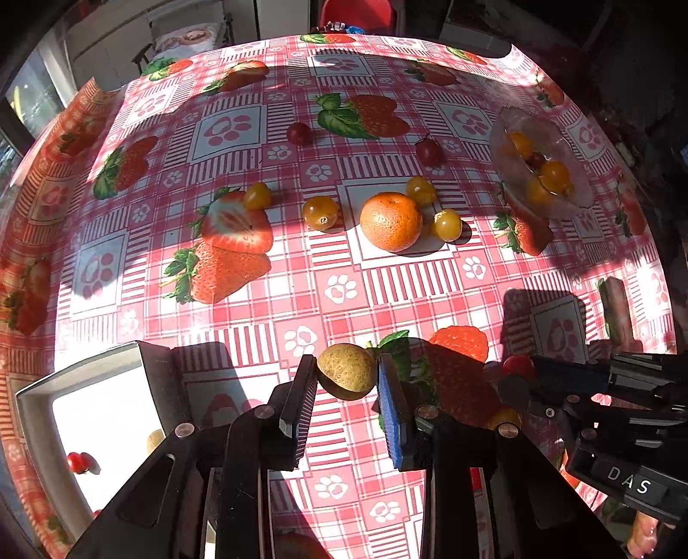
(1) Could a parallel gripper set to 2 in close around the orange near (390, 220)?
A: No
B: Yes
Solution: B
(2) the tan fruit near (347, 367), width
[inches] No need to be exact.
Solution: 1 in
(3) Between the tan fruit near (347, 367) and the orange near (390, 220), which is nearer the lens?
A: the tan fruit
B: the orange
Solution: A
